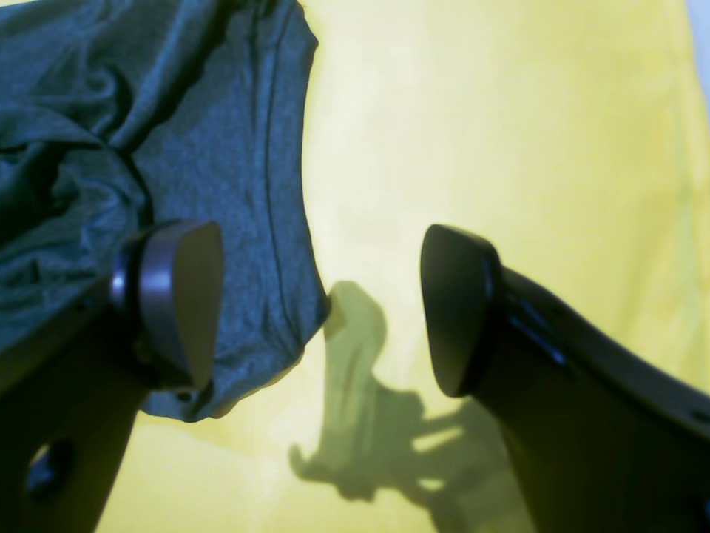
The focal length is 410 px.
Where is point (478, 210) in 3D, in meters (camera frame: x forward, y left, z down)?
(0.208, -0.060, -0.028)

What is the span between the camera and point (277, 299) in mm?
202

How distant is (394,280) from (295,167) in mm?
78

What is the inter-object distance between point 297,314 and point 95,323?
137mm

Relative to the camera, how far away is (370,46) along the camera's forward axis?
22.0cm

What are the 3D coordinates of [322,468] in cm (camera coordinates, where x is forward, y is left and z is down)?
(19.5, 1.6, 9.8)

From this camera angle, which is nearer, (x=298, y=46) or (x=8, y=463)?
(x=8, y=463)

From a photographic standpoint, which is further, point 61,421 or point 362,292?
point 362,292

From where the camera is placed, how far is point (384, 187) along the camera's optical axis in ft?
0.69

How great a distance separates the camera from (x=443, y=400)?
0.20 metres

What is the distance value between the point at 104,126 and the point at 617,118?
270 millimetres

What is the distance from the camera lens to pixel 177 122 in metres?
0.22

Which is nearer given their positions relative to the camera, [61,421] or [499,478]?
[61,421]

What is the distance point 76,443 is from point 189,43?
217mm

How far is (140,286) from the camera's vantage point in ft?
0.23

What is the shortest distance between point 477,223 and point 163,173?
16.9 cm

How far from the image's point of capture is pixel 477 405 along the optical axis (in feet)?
0.65

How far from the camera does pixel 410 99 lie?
215 mm

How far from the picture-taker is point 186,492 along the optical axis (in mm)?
196

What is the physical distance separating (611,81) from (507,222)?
0.288 feet

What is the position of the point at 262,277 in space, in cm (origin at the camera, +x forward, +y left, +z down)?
(20.5, 4.8, 0.6)
